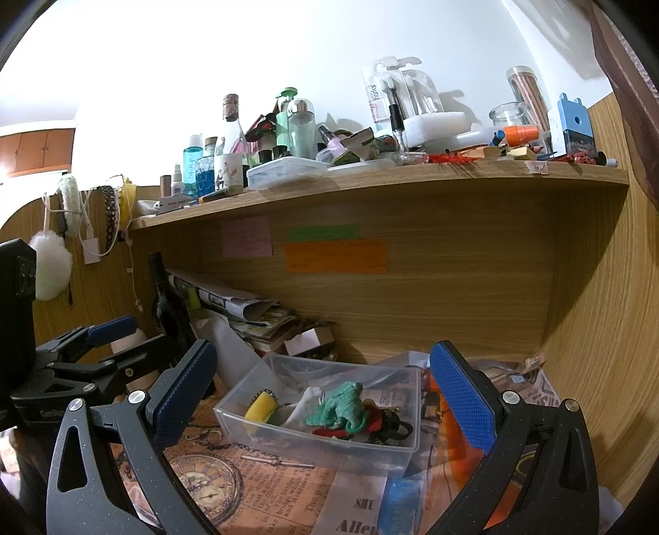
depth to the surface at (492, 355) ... 387 millimeters
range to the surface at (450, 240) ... 383 millimeters
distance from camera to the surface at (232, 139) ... 313 millimeters
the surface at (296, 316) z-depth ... 543 millimeters
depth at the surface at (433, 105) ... 305 millimeters
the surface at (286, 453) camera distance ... 269 millimeters
